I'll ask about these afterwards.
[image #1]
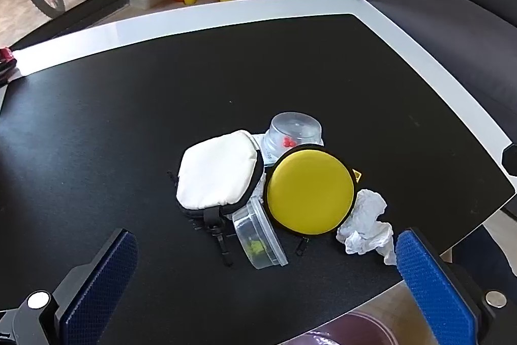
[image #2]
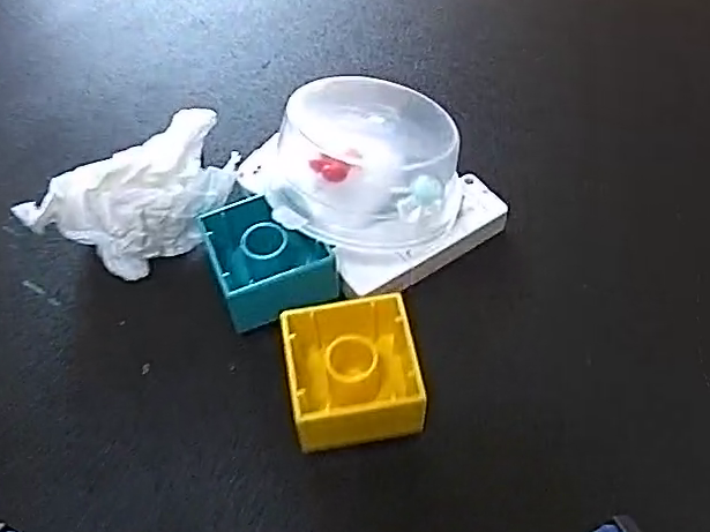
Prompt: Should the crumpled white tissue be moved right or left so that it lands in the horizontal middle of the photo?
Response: right

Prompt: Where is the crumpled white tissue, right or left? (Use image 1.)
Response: right

